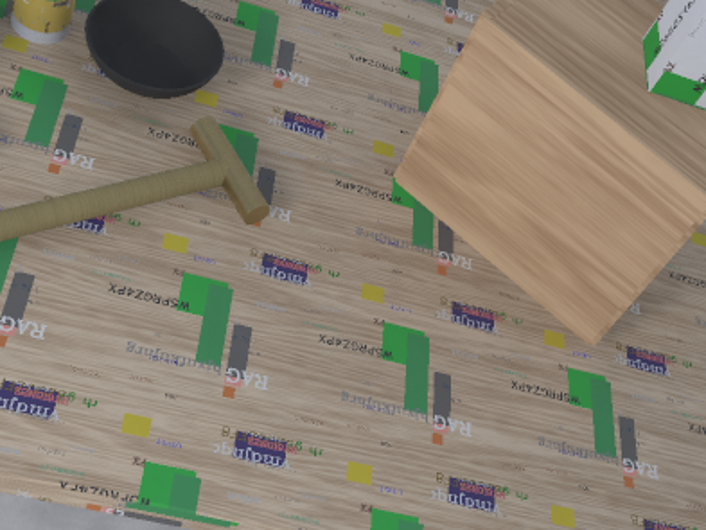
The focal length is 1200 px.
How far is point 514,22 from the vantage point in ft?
3.39

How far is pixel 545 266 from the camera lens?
1.13 meters

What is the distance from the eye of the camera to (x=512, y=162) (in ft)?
3.57

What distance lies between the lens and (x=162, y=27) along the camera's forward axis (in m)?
1.19

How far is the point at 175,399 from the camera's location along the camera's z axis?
0.98 m

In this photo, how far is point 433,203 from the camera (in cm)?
117.9
